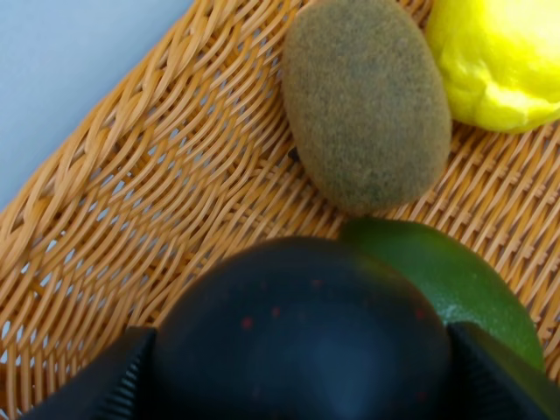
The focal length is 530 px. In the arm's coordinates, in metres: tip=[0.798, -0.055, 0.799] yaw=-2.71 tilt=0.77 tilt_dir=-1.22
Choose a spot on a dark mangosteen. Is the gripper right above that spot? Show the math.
Dark mangosteen: at (302, 328)
Where the gripper would land: (299, 342)
Offset right in the image ~ -0.003 m
Offset up in the image ~ -0.003 m
Image right, in the arm's axes = (cos(yaw), sin(yaw)) = (cos(-2.71), sin(-2.71)) = (-0.908, -0.418)
Image up, in the arm's axes = (-sin(yaw), cos(yaw)) = (0.418, -0.908)
Move = offset right * image right + offset up * image up = -0.003 * (-0.908, -0.418) + (-0.003) * (0.418, -0.908) = (0.001, 0.004) m
New position = tip + move = (0.798, -0.055) + (0.001, 0.004) = (0.799, -0.051) m
Distance to move = sqrt(0.001**2 + 0.004**2) = 0.004 m
Lined up (within 0.02 m)? 0.004 < 0.02, so yes
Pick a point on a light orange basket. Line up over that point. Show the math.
Light orange basket: at (132, 220)
Where the gripper would land: (299, 342)
Offset right in the image ~ -0.052 m
Offset up in the image ~ 0.048 m
Image right, in the arm's axes = (cos(yaw), sin(yaw)) = (cos(-2.71), sin(-2.71)) = (-0.908, -0.418)
Image up, in the arm's axes = (-sin(yaw), cos(yaw)) = (0.418, -0.908)
Move = offset right * image right + offset up * image up = -0.052 * (-0.908, -0.418) + 0.048 * (0.418, -0.908) = (0.067, -0.022) m
New position = tip + move = (0.798, -0.055) + (0.067, -0.022) = (0.865, -0.077) m
Distance to move = sqrt(0.067**2 + (-0.022)**2) = 0.071 m
Lined up before the move (within 0.02 m)? 0.071 >= 0.02, so no
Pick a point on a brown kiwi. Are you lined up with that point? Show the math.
Brown kiwi: at (367, 100)
Where the gripper would land: (299, 342)
Offset right in the image ~ 0.024 m
Offset up in the image ~ 0.076 m
Image right, in the arm's axes = (cos(yaw), sin(yaw)) = (cos(-2.71), sin(-2.71)) = (-0.908, -0.418)
Image up, in the arm's axes = (-sin(yaw), cos(yaw)) = (0.418, -0.908)
Move = offset right * image right + offset up * image up = 0.024 * (-0.908, -0.418) + 0.076 * (0.418, -0.908) = (0.010, -0.079) m
New position = tip + move = (0.798, -0.055) + (0.010, -0.079) = (0.808, -0.134) m
Distance to move = sqrt(0.010**2 + (-0.079)**2) = 0.080 m
Lined up (within 0.02 m)? 0.080 >= 0.02, so no
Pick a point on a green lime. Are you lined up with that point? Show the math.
Green lime: at (455, 280)
Where the gripper would land: (299, 342)
Offset right in the image ~ 0.042 m
Offset up in the image ~ 0.018 m
Image right, in the arm's axes = (cos(yaw), sin(yaw)) = (cos(-2.71), sin(-2.71)) = (-0.908, -0.418)
Image up, in the arm's axes = (-sin(yaw), cos(yaw)) = (0.418, -0.908)
Move = offset right * image right + offset up * image up = 0.042 * (-0.908, -0.418) + 0.018 * (0.418, -0.908) = (-0.031, -0.034) m
New position = tip + move = (0.798, -0.055) + (-0.031, -0.034) = (0.767, -0.089) m
Distance to move = sqrt((-0.031)**2 + (-0.034)**2) = 0.046 m
Lined up (within 0.02 m)? 0.046 >= 0.02, so no
